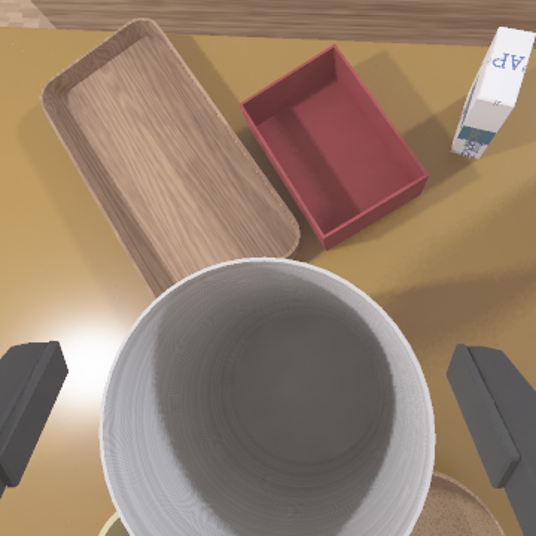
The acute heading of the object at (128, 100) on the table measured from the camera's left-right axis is 57 deg.
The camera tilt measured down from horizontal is 76 deg.
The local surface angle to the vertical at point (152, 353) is 0 deg.
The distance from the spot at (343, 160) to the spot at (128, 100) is 0.17 m.
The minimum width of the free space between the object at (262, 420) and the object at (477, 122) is 0.13 m.
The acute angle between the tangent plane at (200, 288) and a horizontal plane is 90 deg.
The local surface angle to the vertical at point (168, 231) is 90 deg.
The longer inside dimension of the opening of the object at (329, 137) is 0.10 m.
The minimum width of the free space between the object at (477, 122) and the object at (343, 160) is 0.03 m.
